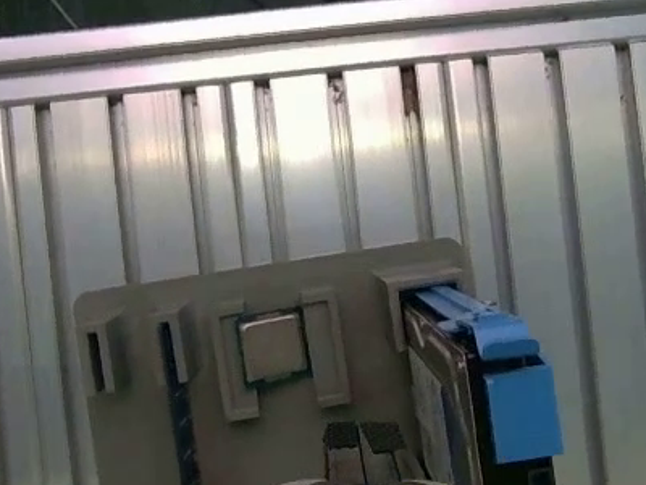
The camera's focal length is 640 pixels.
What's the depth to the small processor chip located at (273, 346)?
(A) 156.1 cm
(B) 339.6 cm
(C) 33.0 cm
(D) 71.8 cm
(C) 33.0 cm
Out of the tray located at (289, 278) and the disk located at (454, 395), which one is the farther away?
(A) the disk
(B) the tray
(B) the tray
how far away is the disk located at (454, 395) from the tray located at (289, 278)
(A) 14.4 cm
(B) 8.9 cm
(A) 14.4 cm
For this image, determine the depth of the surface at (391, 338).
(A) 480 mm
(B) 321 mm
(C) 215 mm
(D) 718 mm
(B) 321 mm
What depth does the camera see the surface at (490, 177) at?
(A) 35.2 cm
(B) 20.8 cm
(A) 35.2 cm
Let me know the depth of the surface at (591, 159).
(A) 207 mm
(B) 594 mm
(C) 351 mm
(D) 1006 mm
(C) 351 mm
